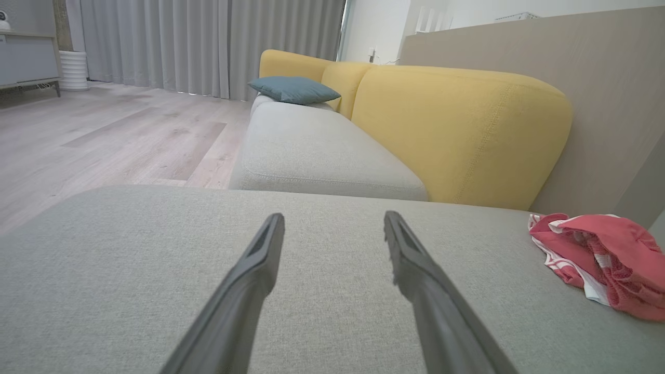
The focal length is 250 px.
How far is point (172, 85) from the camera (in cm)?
317.2
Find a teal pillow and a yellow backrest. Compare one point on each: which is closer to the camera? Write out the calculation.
Teal pillow: pixel (294, 90), depth ≈ 160.7 cm
Yellow backrest: pixel (471, 125), depth ≈ 66.8 cm
Comparison: 66.8 < 160.7
Closer to the camera: yellow backrest
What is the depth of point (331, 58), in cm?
342.7
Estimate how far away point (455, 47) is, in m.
1.208
